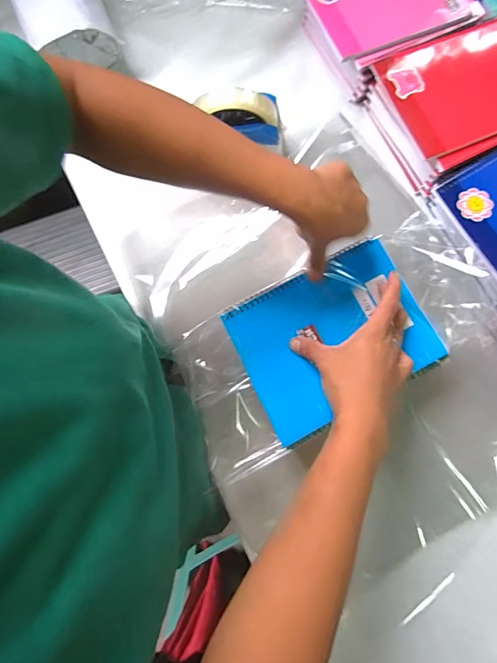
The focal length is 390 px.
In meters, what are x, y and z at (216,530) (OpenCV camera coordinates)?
(-0.033, 0.222, 0.522)

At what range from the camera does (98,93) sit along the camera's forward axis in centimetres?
25.0

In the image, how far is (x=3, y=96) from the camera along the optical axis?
0.688ft

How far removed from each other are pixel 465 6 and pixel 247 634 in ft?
2.30

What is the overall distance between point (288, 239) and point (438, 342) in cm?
21.4

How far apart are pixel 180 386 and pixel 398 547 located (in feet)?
0.96

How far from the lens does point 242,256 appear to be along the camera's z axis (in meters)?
0.49

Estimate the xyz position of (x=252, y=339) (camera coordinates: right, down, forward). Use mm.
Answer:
(7, 1, 424)

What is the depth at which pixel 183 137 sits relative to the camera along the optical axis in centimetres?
27.6

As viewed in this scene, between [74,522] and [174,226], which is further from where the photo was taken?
[174,226]

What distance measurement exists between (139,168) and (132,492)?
0.23 meters

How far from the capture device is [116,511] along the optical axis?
24.5 cm

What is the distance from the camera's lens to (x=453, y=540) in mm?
456

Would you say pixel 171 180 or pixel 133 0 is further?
pixel 133 0

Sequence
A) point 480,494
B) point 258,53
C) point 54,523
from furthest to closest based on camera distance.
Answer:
point 258,53, point 480,494, point 54,523

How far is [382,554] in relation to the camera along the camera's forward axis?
0.47 m

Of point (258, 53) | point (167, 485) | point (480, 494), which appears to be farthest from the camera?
point (258, 53)

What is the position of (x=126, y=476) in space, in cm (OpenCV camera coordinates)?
(-6.9, 7.8, 25.7)

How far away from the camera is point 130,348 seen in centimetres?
30.5

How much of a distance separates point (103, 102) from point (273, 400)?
12.11 inches

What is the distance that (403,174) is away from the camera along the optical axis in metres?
0.48

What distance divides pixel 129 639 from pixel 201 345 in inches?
11.27
